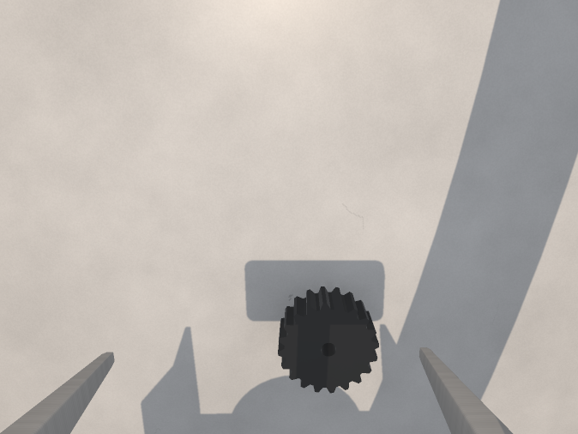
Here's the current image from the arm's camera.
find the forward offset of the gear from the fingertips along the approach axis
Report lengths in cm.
6.0 centimeters.
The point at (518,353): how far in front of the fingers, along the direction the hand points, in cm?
7.8 centimeters.
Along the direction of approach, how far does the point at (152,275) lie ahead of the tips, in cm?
7.9 centimeters.
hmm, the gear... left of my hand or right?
Right.
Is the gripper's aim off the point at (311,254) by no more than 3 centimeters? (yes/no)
Yes.
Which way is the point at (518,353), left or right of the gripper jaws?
Right.
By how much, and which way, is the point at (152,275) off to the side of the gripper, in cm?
6.4 centimeters to the left.
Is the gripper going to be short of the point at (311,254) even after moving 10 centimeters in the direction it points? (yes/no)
No.
